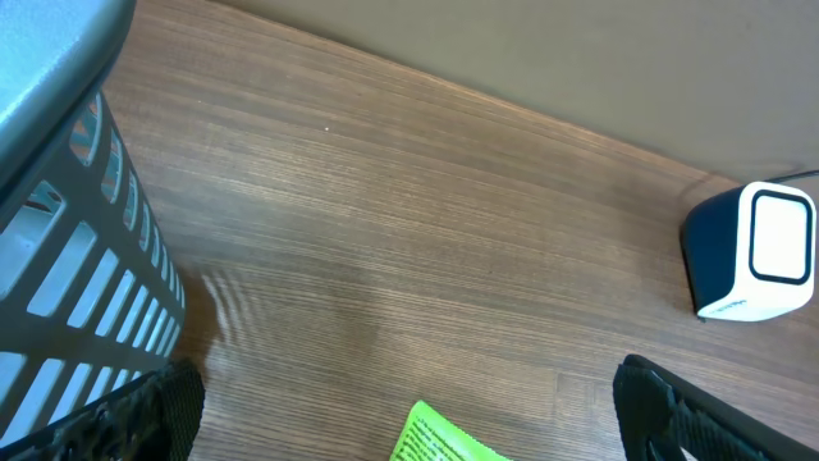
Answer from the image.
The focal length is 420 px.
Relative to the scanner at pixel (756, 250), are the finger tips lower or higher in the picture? Lower.
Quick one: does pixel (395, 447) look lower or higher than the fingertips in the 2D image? Lower.
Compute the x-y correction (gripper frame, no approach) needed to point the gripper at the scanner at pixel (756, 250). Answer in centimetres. Right by 31.3 centimetres; down by 10.7 centimetres.
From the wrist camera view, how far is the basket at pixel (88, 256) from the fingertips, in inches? 4.5 inches.
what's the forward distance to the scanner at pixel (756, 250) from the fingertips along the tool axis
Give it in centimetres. 25.7 centimetres.
